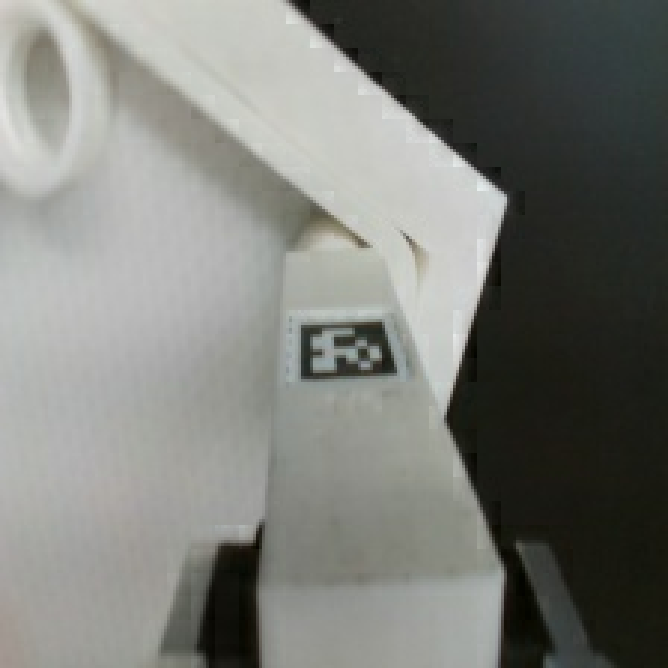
| spatial distance the spot at pixel x=260, y=362 to the spot at pixel x=70, y=46 (mm) | 88 |
| spatial distance the spot at pixel x=84, y=636 to the spot at pixel x=630, y=427 (mm) | 242 |
| spatial distance the spot at pixel x=392, y=410 to the spot at pixel x=302, y=317 (mm) | 32 |
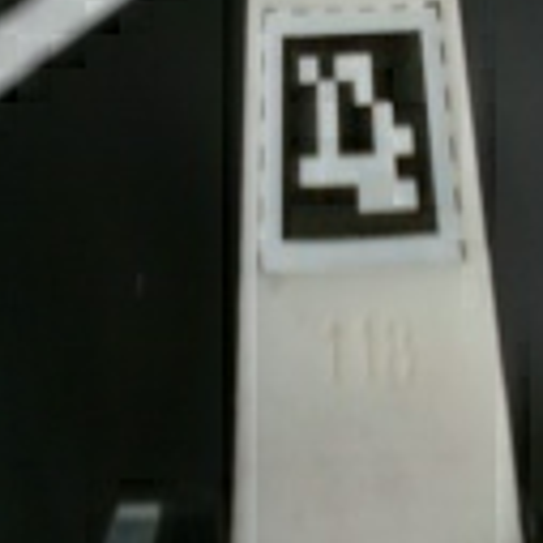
| spatial distance the spot at pixel x=49, y=429 to the spot at pixel x=523, y=147 (mm) | 149 |
| spatial distance the spot at pixel x=6, y=523 to the spot at pixel x=36, y=493 (mm) | 8 |
| spatial distance the spot at pixel x=49, y=412 to the spot at pixel x=57, y=365 (mm) | 7 |
